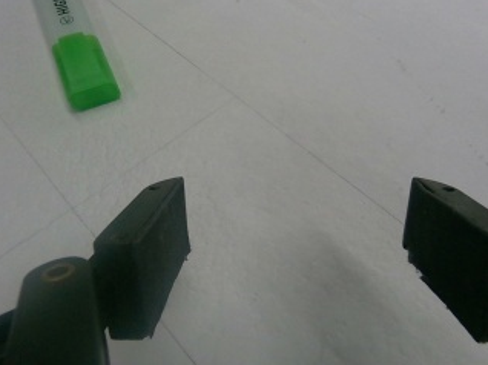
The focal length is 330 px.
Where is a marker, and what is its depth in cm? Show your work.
Position in the image: (91, 89)
Edge pixels: (54, 55), (97, 40)
Apparent span = √((97 - 54)² + (55 - 40)²) = 46 px
True span ≈ 2.2 cm
Depth = focal length × true span / apparent span = 330 × 2.2 / 46 = 15.8 cm
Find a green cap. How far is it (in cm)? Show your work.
Position in the image: (85, 69)
Edge pixels: (62, 77), (107, 62)
Apparent span = √((107 - 62)² + (77 - 62)²) = 47 px
True span ≈ 2.2 cm
Depth = focal length × true span / apparent span = 330 × 2.2 / 47 = 15.4 cm
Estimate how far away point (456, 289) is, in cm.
7.8
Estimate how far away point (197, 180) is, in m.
0.15
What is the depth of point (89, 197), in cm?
14.0
